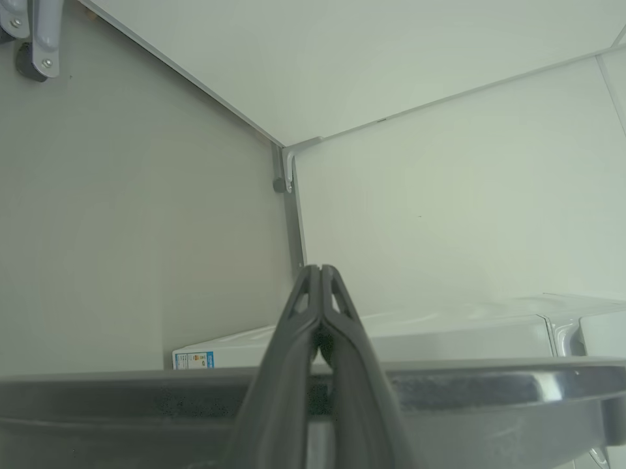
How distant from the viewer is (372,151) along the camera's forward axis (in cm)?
106.8

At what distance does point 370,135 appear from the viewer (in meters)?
1.078

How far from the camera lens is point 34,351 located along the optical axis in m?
0.468

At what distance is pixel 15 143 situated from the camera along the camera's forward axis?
504mm

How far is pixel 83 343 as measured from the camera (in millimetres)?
537

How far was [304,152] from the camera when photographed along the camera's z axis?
117.3 centimetres

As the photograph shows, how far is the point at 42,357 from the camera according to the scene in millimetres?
476

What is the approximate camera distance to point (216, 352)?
0.549 m
